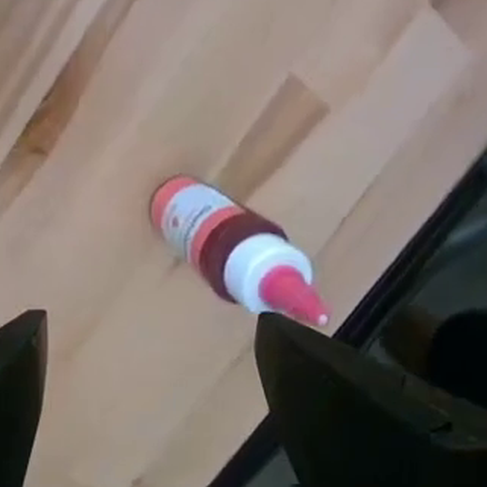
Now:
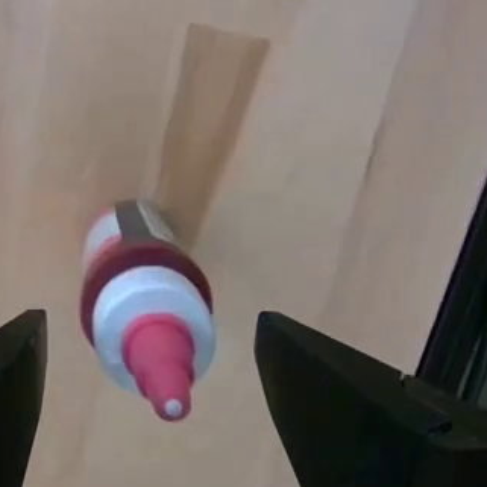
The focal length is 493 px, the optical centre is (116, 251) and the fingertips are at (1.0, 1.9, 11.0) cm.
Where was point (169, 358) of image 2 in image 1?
[309, 297]
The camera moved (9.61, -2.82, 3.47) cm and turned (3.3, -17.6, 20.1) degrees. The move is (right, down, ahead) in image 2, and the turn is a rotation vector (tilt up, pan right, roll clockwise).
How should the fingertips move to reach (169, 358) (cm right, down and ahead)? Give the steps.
Same point in image 1: (309, 297)
Lens distortion: small
With the camera's turn undone = (309, 297) rotated by (-3.3, 17.6, -20.1) degrees = (524, 224)
Parallax in x = 524 - 169 = 355 px
Pixels from centre = 524 - 116 = 408 px
Depth = (focal length * move right - pixels from centre * move ahead) / parallax = (493 * 9.61 - 408 * 3.47) / 355 = (4737.73 - 1415.76) / 355 = 3321.97 / 355 = 9.4 cm
Right of the camera = (x - centre x) * depth / focal length = (169 - 116) * 9.4 / 493 = 1.0 cm
Down from the camera = (y - centre y) * depth / focal length = (358 - 251) * 9.4 / 493 = 2.0 cm
Offset = (right, down, depth) - fingertips = (1.0, 2.0, 9.4) - (1.0, 1.9, 11.0) = (0.0, 0.1, -1.6) cm
Between the fingers? yes
